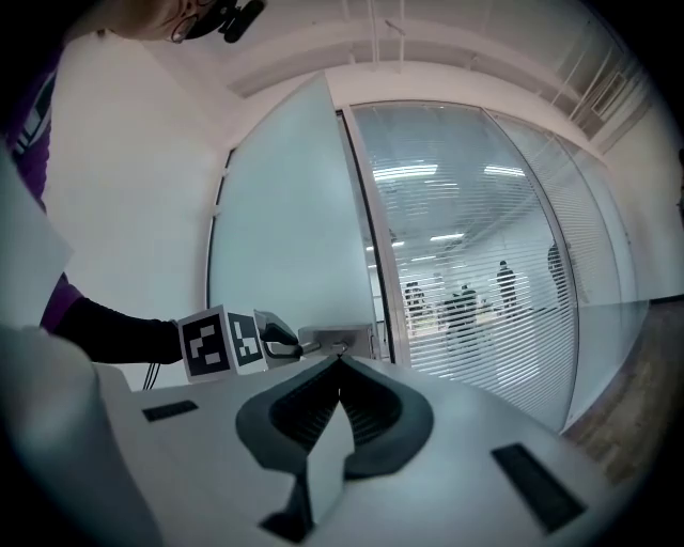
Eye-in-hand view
Where in the image can you see the handle plate? (Use 'can't see it' if it's out of view.)
337,341
Taking the surface at 432,330 as the reference, how far behind it is the surface at 239,173 in depth?
12.9 inches
Please tell me whether the surface at 226,190 or the surface at 428,307 is farther from the camera.
the surface at 226,190
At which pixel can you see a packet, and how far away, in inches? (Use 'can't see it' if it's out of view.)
can't see it
